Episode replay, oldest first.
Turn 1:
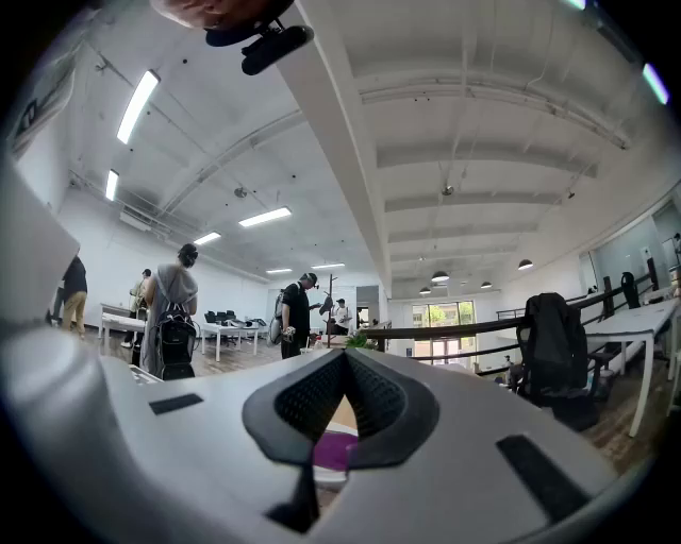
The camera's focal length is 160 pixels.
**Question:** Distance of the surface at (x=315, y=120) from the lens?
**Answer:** approx. 71 cm

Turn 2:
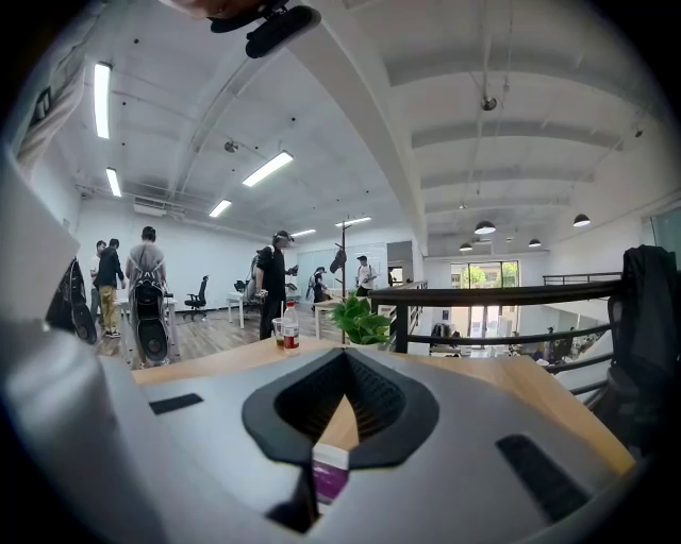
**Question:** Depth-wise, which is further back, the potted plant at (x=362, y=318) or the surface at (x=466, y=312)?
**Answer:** the surface at (x=466, y=312)

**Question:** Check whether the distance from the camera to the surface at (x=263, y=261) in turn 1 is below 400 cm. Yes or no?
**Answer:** no

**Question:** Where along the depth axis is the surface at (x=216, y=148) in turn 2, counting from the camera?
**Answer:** approx. 222 cm

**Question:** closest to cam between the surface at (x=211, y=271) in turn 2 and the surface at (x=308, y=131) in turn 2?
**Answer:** the surface at (x=308, y=131) in turn 2

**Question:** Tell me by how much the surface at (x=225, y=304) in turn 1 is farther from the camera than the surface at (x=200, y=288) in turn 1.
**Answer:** approx. 72 cm

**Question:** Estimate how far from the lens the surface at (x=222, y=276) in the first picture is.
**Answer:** approx. 532 cm

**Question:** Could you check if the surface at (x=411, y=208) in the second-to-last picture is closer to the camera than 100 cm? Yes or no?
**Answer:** no

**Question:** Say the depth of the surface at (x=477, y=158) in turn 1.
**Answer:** approx. 186 cm

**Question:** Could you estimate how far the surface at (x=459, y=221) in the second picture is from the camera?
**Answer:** approx. 522 cm

